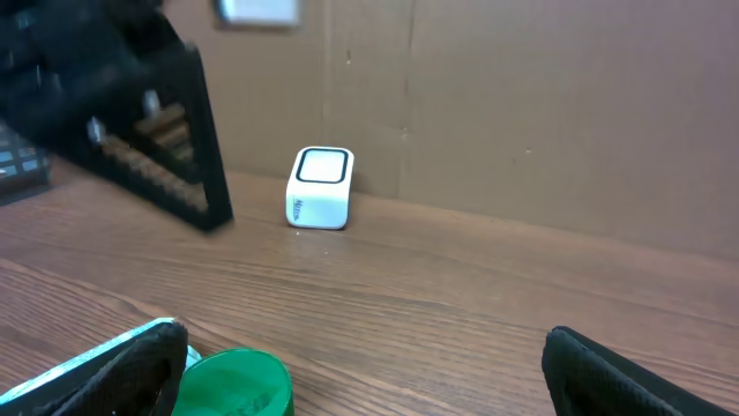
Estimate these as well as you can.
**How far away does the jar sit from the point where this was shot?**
205 mm or so.

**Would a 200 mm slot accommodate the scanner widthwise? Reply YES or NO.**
YES.

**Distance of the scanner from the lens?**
527 mm from the camera.

